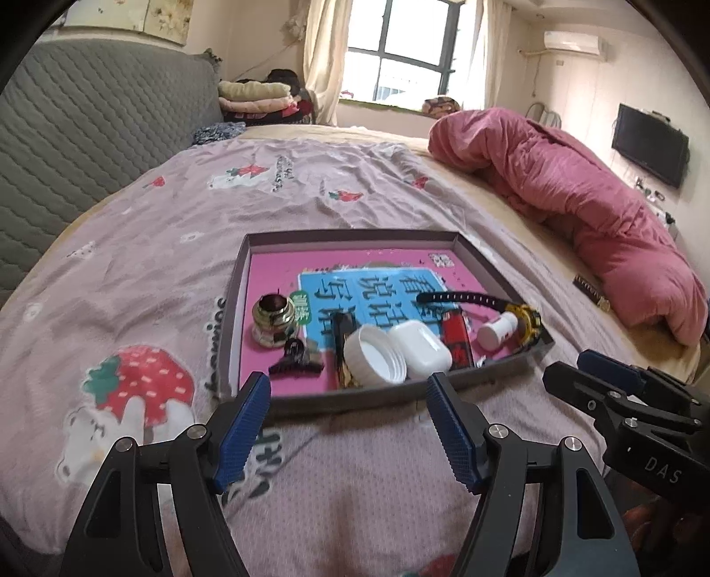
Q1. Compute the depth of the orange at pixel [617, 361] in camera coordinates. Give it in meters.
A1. I'd need a view that shows the orange, and this one doesn't.

